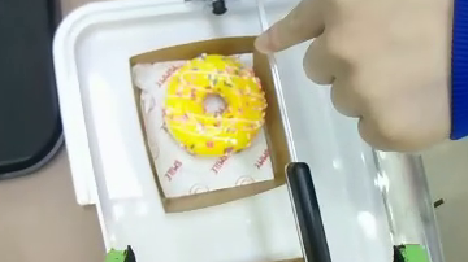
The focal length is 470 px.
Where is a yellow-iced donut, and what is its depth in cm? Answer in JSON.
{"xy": [215, 100], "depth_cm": 43.6}
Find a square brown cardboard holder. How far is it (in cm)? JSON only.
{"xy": [230, 47], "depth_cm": 44.4}
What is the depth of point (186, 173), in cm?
42.5
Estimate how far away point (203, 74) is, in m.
0.415
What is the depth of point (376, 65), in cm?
19.2
